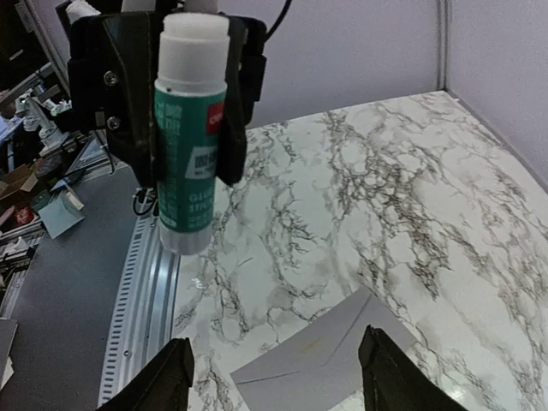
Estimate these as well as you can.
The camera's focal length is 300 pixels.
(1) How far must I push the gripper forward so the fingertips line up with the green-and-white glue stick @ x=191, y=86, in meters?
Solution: 0.010
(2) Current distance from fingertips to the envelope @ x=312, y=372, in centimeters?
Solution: 28.1
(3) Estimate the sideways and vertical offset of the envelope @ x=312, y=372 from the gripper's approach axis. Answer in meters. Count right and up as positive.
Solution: 0.056, -0.239
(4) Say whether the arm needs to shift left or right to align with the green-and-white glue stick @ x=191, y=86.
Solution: left
